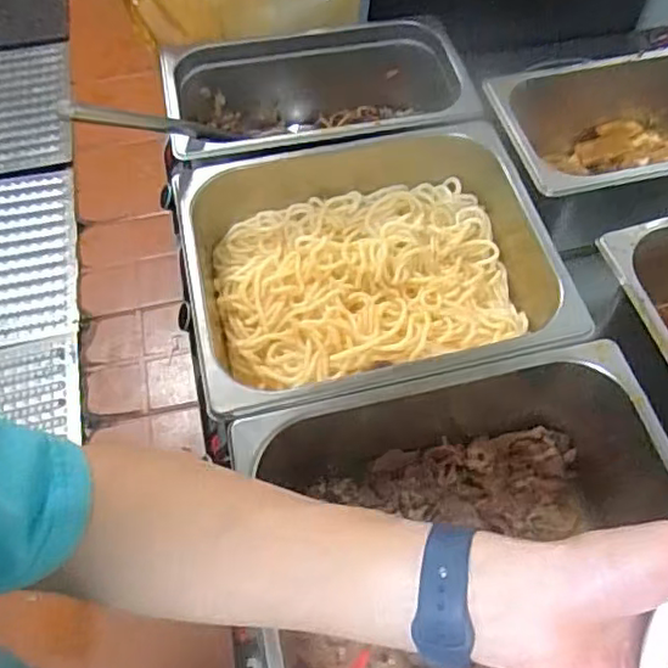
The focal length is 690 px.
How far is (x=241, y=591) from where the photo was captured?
0.34 metres

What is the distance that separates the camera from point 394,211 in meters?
0.70

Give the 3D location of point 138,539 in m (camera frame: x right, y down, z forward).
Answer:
(-0.096, 0.101, 0.352)

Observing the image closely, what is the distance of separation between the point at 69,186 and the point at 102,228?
0.21 metres

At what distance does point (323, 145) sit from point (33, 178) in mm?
1783

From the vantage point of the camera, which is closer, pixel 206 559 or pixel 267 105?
pixel 206 559

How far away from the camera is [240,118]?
84.9 cm

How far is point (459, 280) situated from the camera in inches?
26.52

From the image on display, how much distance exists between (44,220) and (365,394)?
1.83m

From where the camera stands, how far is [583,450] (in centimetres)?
63.4

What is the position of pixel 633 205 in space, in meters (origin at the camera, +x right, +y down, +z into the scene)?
(0.330, -0.142, 0.745)

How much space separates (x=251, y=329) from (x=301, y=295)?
0.189 feet

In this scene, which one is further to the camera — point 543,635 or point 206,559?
point 206,559

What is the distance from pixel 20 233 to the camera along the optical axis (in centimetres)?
207.5

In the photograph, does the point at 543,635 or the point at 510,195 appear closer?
the point at 543,635

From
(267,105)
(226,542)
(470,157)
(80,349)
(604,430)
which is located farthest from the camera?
(80,349)

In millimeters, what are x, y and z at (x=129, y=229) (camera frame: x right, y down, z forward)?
(-597, -307, 2048)

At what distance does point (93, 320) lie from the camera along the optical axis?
6.024 ft

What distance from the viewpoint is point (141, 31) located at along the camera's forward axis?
2.611ft

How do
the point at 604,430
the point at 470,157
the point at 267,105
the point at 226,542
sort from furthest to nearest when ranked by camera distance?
1. the point at 267,105
2. the point at 470,157
3. the point at 604,430
4. the point at 226,542

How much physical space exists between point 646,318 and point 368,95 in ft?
1.51

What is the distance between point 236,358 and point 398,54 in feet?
1.43

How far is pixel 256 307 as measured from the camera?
25.56 inches
